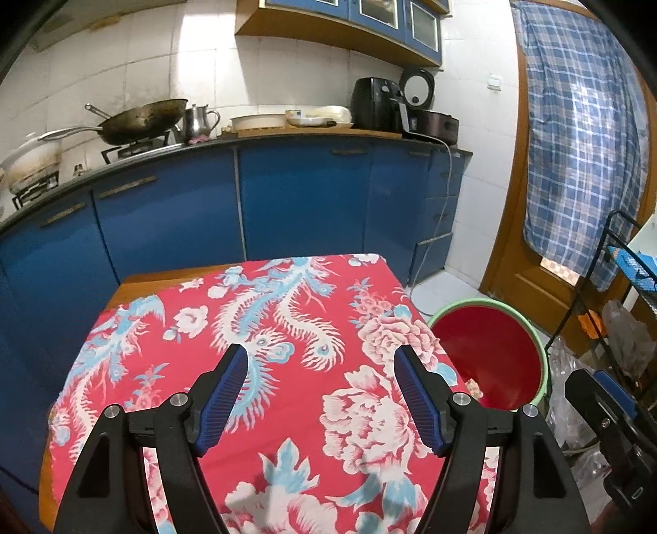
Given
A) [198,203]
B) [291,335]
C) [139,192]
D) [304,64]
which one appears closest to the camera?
[291,335]

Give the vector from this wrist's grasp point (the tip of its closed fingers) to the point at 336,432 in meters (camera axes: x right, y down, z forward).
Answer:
(0.013, 0.116, 0.090)

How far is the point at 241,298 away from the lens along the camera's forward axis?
40.1cm

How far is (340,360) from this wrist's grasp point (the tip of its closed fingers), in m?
0.180

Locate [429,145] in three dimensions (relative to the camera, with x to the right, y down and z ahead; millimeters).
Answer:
(450, -578, 897)

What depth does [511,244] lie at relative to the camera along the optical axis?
1097 millimetres

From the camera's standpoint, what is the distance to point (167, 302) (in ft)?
1.259

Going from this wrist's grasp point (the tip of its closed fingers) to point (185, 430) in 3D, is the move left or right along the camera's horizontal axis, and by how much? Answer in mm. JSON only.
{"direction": "left", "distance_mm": 42}

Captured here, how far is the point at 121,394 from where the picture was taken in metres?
0.225

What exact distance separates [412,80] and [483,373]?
1.402 metres

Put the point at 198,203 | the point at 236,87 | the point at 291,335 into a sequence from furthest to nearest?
the point at 236,87 → the point at 198,203 → the point at 291,335

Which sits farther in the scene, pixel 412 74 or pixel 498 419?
pixel 412 74

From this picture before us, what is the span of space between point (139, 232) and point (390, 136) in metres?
0.837

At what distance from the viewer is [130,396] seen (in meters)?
0.226

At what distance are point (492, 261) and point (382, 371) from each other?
1323 mm

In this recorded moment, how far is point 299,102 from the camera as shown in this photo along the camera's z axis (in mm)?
1006

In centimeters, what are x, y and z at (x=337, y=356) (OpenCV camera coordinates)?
(1.7, 9.3, 30.5)

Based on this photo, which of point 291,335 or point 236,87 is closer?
point 291,335

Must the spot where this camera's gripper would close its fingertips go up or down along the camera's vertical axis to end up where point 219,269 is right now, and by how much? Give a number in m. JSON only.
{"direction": "up", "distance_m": 0.058}

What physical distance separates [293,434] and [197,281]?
1.103 feet

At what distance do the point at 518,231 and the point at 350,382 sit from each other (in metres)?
1.321

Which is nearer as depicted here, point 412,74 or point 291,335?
point 291,335

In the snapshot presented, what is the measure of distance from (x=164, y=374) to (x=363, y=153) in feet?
2.686

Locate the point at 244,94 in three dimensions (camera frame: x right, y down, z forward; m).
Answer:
(-0.345, -0.820, 0.853)

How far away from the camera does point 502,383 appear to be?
0.410m

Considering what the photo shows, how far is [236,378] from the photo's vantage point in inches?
3.77

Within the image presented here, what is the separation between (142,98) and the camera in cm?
61.2
